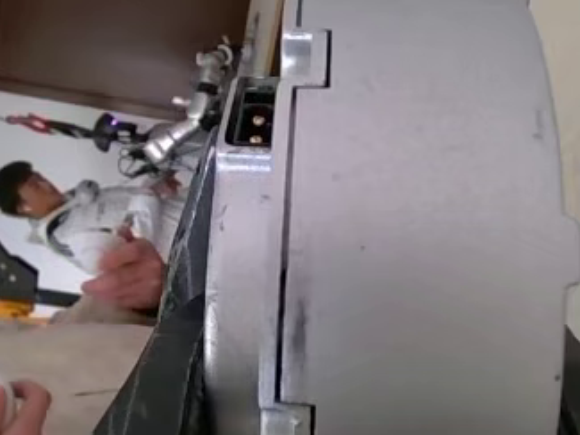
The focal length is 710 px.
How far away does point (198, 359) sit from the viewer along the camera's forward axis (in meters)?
0.077

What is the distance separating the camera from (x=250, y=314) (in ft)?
0.232

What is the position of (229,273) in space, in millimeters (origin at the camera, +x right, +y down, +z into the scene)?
(-6, 6, 72)

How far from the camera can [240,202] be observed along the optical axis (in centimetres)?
7.4

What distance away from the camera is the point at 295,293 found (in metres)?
0.064

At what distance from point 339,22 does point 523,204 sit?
0.094 ft

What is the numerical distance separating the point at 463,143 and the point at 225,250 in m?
0.026

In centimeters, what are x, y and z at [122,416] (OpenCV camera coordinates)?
(-1.7, 2.0, 7.0)

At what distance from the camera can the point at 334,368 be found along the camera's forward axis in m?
0.063

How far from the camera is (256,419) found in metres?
0.071

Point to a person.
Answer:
(90, 238)

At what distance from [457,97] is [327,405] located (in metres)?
0.033

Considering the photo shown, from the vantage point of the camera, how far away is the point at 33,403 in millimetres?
463

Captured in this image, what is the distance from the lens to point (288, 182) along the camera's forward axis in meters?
0.067
